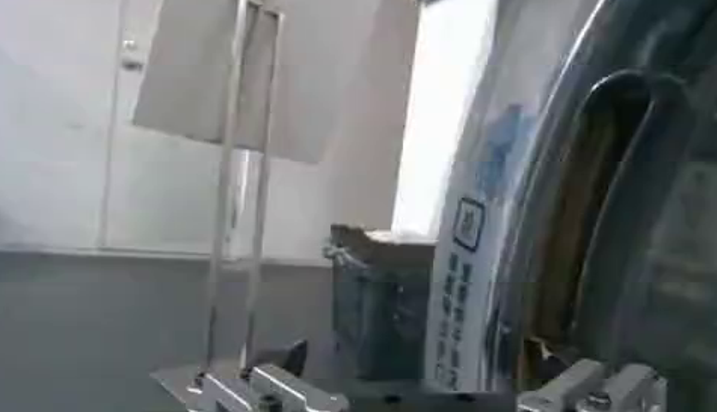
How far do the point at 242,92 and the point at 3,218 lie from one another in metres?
1.930

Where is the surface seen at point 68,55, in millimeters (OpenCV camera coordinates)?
(-1455, -756, 2664)

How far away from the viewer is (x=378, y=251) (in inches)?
50.35

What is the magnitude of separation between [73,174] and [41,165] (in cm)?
14.0

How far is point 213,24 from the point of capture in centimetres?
120.8

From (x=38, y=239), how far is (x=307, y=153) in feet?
6.143

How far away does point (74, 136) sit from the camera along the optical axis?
2678mm

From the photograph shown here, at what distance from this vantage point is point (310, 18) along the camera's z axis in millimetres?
1360

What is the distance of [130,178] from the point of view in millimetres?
2786

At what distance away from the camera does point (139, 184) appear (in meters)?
2.809

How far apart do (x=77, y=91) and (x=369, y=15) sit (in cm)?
189.4

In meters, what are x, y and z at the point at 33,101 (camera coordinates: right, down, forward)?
(-1.592, -0.508, 2.601)

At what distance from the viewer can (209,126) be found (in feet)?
4.149

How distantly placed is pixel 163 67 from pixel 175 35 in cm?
7.5

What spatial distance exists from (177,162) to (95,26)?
780mm

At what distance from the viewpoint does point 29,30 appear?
102.00 inches

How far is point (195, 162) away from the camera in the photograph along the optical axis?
2.935 meters

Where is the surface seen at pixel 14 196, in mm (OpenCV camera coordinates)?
(-1675, -40, 2563)
